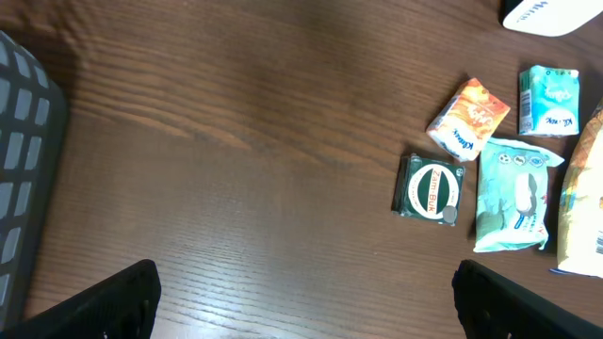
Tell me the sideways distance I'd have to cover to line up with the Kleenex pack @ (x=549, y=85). Right 26.7 cm.
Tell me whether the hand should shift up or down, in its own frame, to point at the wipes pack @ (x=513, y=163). Down.
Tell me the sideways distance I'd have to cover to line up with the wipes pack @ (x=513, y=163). Right 21.9 cm.
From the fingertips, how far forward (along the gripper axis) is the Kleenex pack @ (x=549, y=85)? 26.6 cm.
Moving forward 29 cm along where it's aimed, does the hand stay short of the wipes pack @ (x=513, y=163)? No.
